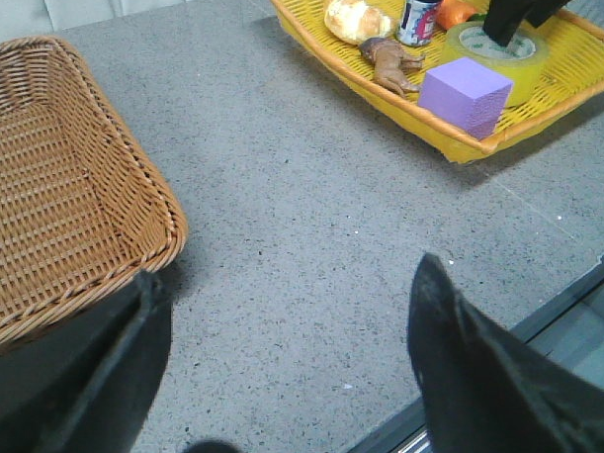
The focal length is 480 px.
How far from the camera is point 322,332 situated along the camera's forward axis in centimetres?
35.1

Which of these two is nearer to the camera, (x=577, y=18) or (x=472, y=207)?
(x=472, y=207)

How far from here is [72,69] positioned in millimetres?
450

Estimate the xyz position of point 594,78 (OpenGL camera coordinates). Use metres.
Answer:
(0.326, 0.165, -0.539)

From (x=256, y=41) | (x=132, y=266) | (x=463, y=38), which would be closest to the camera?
(x=132, y=266)

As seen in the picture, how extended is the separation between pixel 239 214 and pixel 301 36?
0.761 ft

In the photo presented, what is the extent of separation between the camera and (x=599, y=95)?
0.56 m

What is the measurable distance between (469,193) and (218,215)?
22.9cm

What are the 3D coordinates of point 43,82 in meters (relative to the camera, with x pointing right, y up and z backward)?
(-0.267, 0.149, -0.498)

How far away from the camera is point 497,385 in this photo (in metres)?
0.08

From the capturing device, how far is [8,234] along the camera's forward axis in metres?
0.38

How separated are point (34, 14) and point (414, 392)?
627mm

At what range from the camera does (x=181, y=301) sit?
0.36m

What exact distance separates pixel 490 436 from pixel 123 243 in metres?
0.35

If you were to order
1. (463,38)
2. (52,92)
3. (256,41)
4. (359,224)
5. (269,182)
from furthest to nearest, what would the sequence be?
(256,41), (463,38), (52,92), (269,182), (359,224)

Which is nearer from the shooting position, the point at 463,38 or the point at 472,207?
the point at 472,207

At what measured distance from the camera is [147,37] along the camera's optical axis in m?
0.64

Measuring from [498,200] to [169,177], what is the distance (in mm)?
305

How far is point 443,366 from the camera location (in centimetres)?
9.5

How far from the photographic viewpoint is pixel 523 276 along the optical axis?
15.25 inches

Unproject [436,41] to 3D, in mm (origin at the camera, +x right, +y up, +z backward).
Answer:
(176, 243, -629)

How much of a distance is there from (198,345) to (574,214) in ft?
1.11

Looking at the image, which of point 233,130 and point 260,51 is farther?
point 260,51
